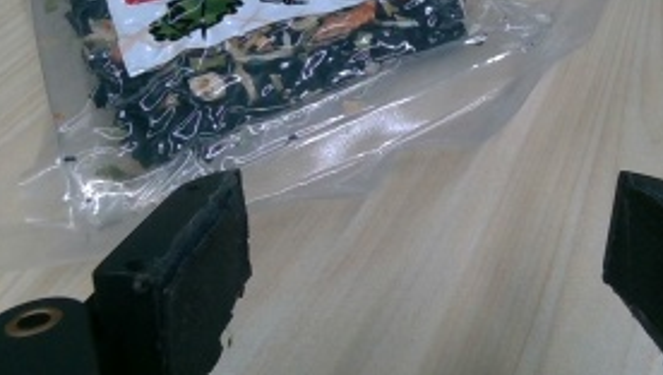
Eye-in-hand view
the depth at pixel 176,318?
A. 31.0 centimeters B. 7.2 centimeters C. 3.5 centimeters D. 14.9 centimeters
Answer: B. 7.2 centimeters
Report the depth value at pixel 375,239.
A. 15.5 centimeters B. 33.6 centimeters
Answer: A. 15.5 centimeters
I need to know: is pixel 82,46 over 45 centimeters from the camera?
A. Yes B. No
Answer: B. No
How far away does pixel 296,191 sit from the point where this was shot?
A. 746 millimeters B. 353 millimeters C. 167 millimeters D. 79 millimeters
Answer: C. 167 millimeters
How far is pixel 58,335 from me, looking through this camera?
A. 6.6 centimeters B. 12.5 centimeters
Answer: A. 6.6 centimeters
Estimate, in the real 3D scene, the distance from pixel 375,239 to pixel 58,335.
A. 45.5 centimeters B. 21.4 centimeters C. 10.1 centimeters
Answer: C. 10.1 centimeters
